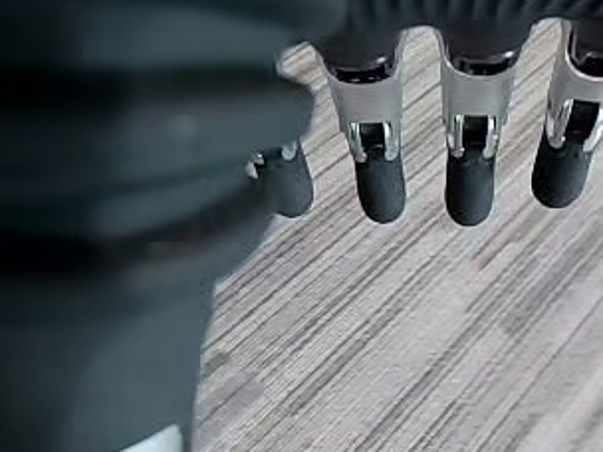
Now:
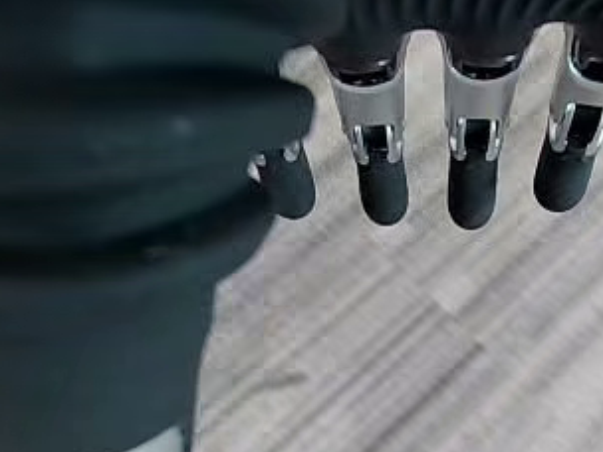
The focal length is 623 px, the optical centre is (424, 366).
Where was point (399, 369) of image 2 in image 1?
hidden
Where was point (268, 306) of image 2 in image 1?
out of view
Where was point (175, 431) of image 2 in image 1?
on the gripper
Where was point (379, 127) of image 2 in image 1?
on the gripper
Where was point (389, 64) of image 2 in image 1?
on the gripper
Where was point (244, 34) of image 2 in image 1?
on the gripper
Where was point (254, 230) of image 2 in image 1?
on the gripper
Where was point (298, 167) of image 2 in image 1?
on the gripper
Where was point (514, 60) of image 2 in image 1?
on the gripper
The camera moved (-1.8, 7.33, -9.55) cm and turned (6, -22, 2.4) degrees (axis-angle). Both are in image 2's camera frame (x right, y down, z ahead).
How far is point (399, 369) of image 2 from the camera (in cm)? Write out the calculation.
In image 1: hidden, so can't triangulate
Depth ~ 65.2 cm
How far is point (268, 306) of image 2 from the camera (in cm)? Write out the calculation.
In image 1: out of view, so can't triangulate
Depth ~ 66.2 cm
